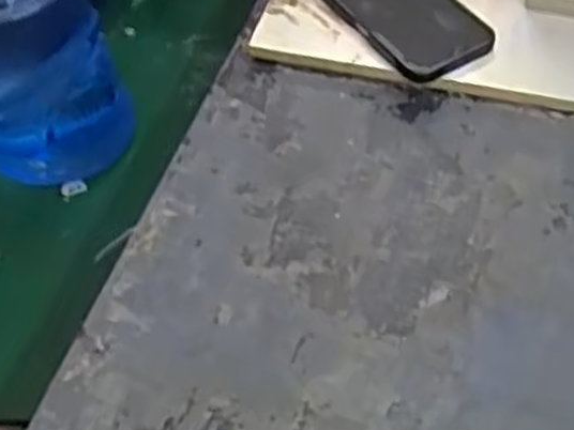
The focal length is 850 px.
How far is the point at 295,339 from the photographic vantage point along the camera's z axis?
1.633 feet

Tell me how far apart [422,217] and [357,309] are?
0.266ft

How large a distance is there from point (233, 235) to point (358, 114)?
5.27 inches

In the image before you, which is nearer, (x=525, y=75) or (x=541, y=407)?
(x=541, y=407)

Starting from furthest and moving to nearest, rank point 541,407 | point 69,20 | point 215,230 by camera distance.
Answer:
point 69,20, point 215,230, point 541,407

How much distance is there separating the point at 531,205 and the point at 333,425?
7.89 inches

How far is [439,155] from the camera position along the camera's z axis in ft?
1.901

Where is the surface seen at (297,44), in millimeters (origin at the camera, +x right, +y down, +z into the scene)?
(8, -127, 641)

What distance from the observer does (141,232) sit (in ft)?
1.834

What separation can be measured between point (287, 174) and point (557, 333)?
21.0 cm

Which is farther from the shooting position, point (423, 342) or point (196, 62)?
point (196, 62)

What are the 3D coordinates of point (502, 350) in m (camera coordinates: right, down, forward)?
(0.124, 0.078, 0.479)

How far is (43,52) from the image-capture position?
57.45 inches

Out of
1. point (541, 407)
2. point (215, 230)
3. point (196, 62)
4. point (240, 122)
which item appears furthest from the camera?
point (196, 62)

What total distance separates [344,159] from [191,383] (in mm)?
193

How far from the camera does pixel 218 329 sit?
0.508 m

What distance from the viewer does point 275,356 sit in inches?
19.36

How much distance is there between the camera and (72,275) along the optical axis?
143.5cm

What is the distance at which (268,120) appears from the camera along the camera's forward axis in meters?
0.616

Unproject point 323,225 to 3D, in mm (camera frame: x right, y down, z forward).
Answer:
(24, 7, 555)

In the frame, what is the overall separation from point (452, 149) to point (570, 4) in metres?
0.163

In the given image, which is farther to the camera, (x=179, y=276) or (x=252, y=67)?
(x=252, y=67)

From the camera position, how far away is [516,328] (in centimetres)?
49.0
